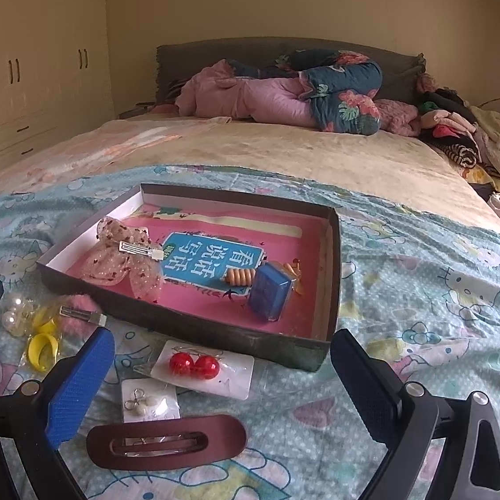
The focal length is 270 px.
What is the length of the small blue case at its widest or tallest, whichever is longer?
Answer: 5.0 cm.
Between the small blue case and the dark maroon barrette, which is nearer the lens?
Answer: The dark maroon barrette.
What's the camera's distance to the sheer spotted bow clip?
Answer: 24.5 cm.
